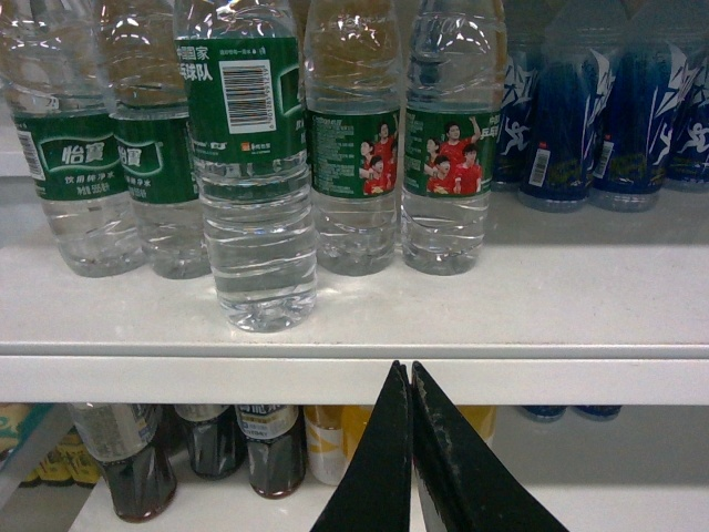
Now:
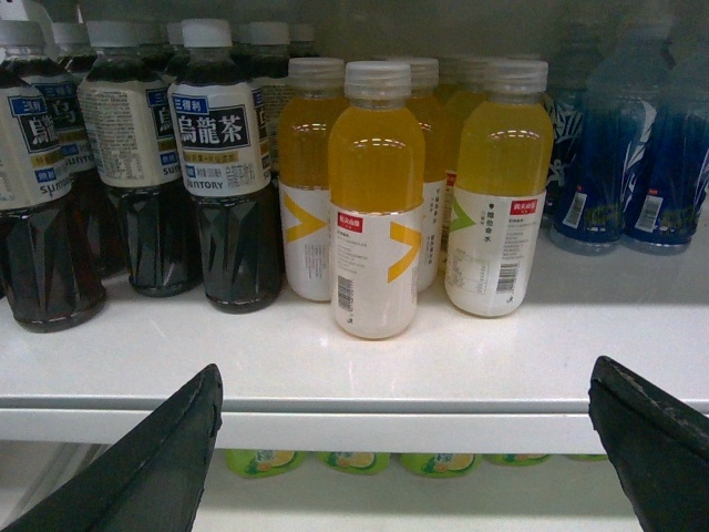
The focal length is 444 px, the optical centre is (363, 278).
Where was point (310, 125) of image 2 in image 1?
hidden
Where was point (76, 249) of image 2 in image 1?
[161, 471]
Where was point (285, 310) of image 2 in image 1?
[308, 502]
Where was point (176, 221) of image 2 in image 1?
[229, 437]
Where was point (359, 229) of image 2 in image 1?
hidden
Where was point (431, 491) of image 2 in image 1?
out of view
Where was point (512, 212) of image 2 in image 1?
hidden
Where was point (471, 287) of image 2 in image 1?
hidden
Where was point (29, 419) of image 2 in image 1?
out of view
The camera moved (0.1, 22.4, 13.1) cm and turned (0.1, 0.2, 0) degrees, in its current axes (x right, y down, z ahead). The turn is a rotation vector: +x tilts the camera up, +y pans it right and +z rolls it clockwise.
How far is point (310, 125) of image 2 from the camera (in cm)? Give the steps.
Match in image 1: hidden, so can't triangulate
Depth by eye ≈ 30.4 cm
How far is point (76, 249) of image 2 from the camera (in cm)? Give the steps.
Match in image 1: (161, 471)
Lens distortion: small
Corrected for the turn = (161, 471) rotated by (-0.1, -0.2, 0) degrees = (159, 472)
Parallax in y = 472 - 249 = 223 px
Pixels from centre = 472 - 278 = 194 px
Depth = (focal length · move down - pixels from centre · move ahead) / parallax = (444 · 22.4 - 194 · 13.1) / 223 = (9945.6 - 2541.4) / 223 = 7404.2 / 223 = 33.2 cm
